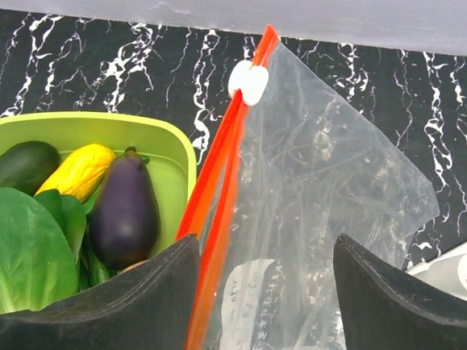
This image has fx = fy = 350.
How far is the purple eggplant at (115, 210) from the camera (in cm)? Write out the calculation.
Physical span ≈ 7.6 cm
Endpoints: (88, 217), (157, 200)
Span in pixels = sqrt((157 - 88)^2 + (217 - 200)^2) = 71 px
Depth = focal length * physical span / span in pixels = 350 * 7.6 / 71 = 37.5 cm
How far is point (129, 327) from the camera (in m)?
0.075
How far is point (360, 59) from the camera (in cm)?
53.0
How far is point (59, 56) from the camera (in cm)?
53.2
